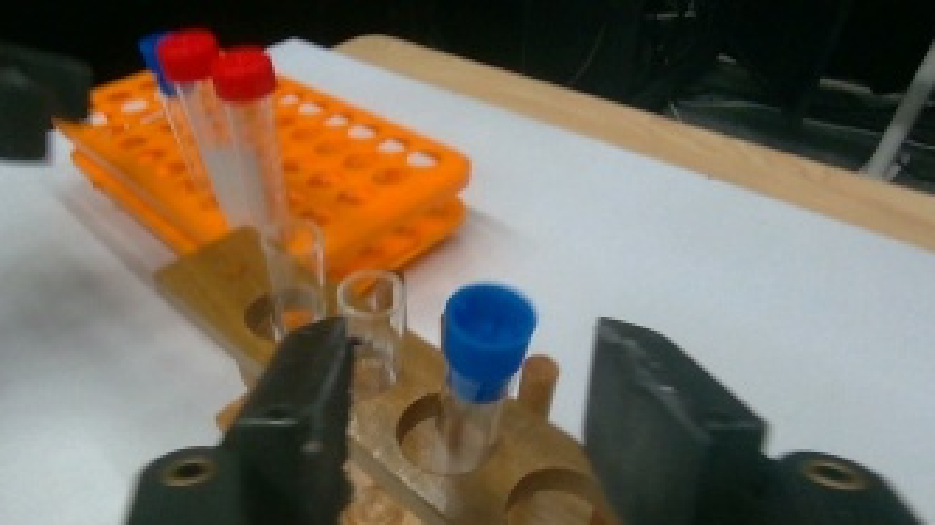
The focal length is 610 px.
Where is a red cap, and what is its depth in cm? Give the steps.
Pixel: (242, 71)
Opposite edges: (215, 79), (273, 67)
Size in pixels = sqrt((273 - 215)^2 + (79 - 67)^2) = 59 px
Actual size: about 1.9 cm
Depth = focal length * actual size / size in pixels = 610 * 1.9 / 59 = 19.6 cm
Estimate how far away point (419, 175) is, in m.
0.285
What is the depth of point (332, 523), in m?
0.084
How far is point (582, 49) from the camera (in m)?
1.385
